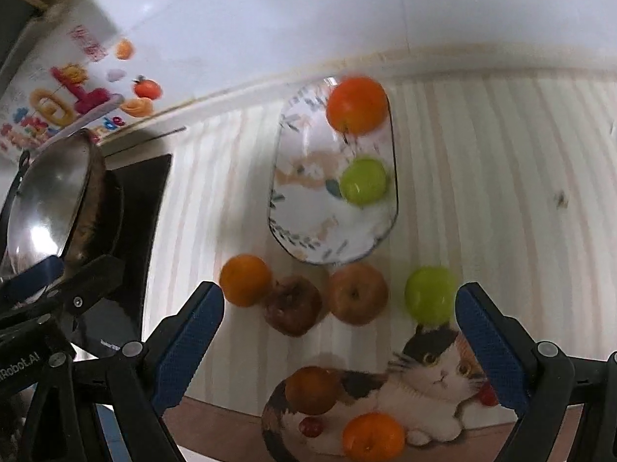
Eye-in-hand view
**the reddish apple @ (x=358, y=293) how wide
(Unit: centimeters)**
about 6.2 centimeters

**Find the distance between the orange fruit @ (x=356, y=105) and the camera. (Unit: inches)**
about 13.7 inches

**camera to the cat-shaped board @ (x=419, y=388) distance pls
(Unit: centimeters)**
about 26.9 centimeters

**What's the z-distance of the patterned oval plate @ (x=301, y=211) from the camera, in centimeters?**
about 37.8 centimeters

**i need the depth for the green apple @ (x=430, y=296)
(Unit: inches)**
about 10.5 inches

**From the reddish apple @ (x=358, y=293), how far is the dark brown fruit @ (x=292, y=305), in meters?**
about 0.067 meters

